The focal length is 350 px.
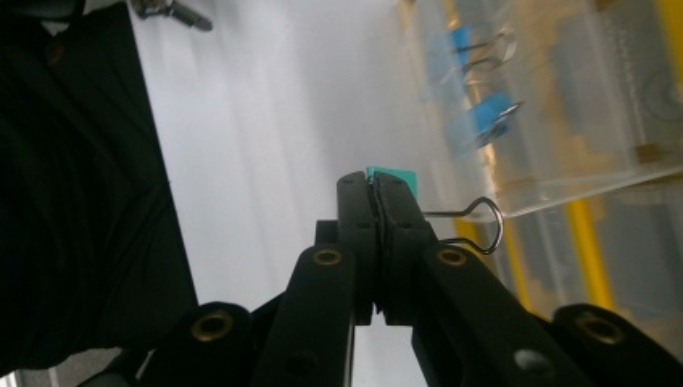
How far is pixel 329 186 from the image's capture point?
441 millimetres

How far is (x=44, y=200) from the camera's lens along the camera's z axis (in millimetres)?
394

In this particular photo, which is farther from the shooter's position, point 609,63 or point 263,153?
point 263,153

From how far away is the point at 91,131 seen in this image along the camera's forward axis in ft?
1.473

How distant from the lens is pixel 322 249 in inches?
3.07

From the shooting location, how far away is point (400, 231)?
0.272 feet

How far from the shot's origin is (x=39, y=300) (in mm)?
402

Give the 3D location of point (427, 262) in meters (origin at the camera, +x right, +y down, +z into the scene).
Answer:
(0.018, 0.014, 0.073)

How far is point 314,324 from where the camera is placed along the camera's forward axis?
2.24 inches

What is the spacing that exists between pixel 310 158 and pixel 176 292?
0.860ft

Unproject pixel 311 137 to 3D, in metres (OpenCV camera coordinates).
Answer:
(-0.037, -0.069, 0.441)

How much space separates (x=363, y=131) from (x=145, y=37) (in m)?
0.292

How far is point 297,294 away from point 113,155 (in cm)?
49.6

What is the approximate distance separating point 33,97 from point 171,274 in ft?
0.904

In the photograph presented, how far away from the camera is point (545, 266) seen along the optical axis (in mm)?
298

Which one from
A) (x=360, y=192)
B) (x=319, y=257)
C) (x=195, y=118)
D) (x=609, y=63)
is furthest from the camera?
(x=195, y=118)

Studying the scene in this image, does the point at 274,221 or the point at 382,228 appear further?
the point at 274,221

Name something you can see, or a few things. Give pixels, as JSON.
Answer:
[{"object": "clip", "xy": [406, 178]}]
